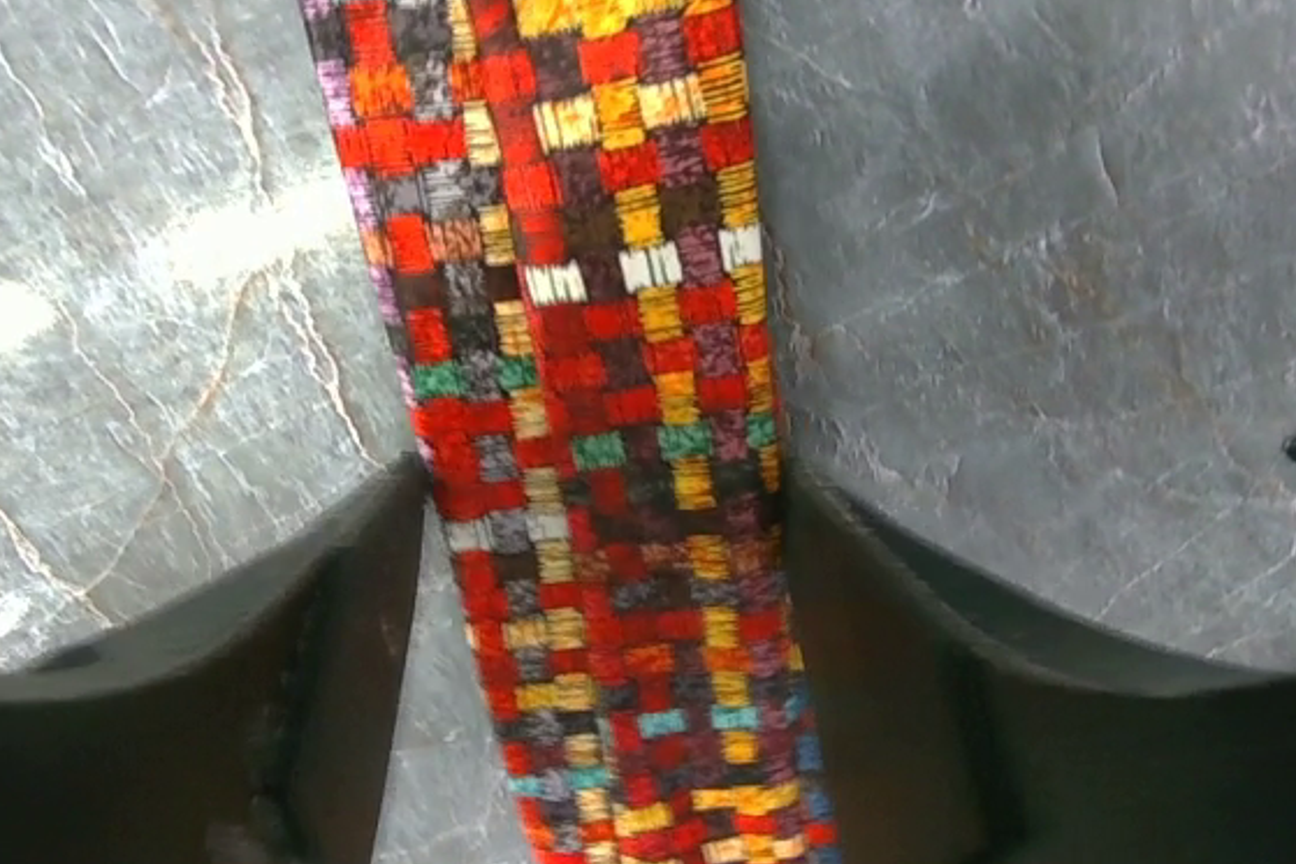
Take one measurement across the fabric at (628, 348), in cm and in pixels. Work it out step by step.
Physical size ~ 5.0 cm
Edge pixels: (405, 378), (765, 330)
Size in the image = sqrt((765 - 405)**2 + (378 - 330)**2) = 363 px
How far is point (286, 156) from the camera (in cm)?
13.0
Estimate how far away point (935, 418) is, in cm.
14.6
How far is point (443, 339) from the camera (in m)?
0.123
